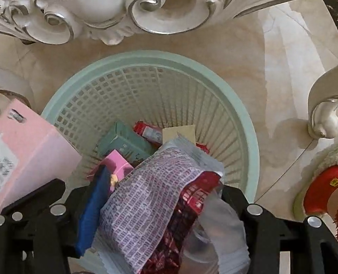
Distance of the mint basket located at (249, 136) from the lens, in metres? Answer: 0.192 m
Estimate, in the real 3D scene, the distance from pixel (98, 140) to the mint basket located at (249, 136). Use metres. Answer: 0.236 m
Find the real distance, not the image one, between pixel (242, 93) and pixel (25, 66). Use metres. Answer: 0.674 m
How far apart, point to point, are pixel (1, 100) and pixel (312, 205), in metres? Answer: 0.779 m
